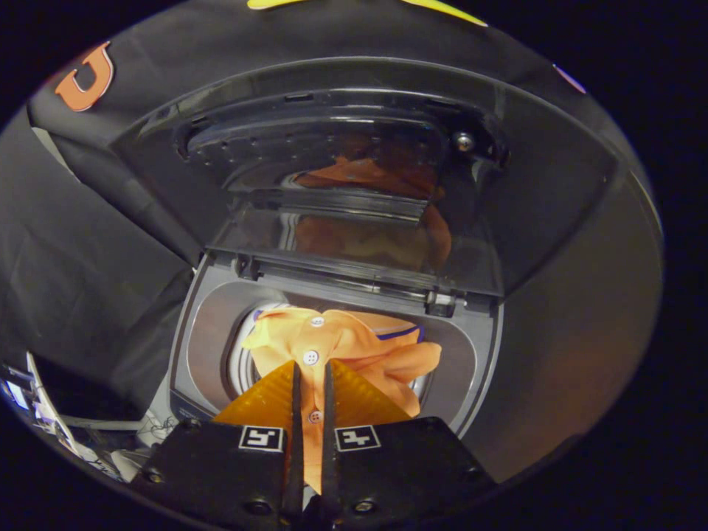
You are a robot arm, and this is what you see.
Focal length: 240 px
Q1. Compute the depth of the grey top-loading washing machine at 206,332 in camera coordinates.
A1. 23.9 centimeters

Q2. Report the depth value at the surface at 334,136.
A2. 9.7 centimeters

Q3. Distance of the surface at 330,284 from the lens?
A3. 23.8 centimeters

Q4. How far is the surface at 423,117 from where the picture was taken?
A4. 7.9 centimeters

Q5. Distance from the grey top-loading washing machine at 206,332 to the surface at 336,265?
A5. 18.9 centimeters

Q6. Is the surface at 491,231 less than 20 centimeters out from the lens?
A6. yes

